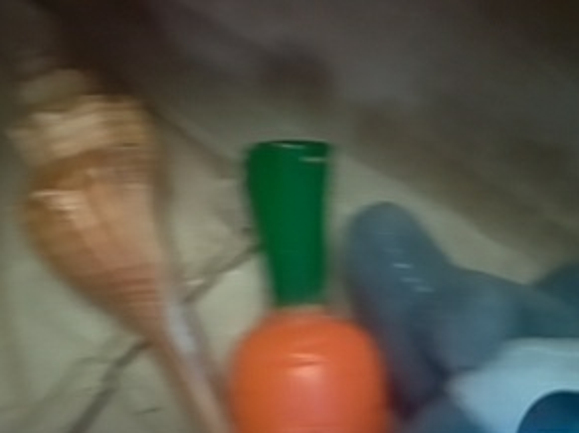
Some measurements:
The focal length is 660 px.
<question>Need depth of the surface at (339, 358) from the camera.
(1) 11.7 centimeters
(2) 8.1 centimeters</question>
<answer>(1) 11.7 centimeters</answer>
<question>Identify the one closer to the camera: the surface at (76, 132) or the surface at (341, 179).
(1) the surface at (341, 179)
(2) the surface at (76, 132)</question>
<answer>(2) the surface at (76, 132)</answer>
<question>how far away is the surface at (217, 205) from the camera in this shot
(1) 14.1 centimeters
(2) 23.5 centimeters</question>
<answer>(1) 14.1 centimeters</answer>
